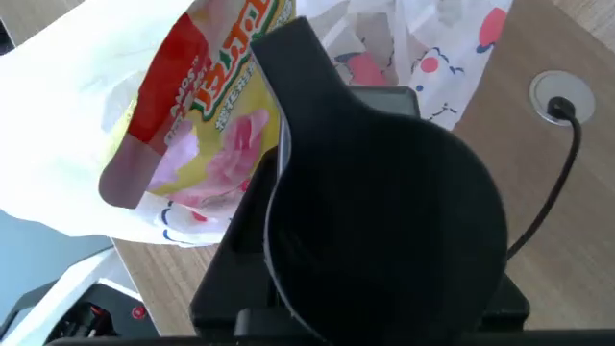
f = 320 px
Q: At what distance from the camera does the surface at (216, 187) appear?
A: 0.207 m
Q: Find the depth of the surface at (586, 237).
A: 0.232 m
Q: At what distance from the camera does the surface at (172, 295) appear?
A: 0.225 m
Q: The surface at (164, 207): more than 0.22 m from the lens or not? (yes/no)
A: no
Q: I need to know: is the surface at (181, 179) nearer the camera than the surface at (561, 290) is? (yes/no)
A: yes
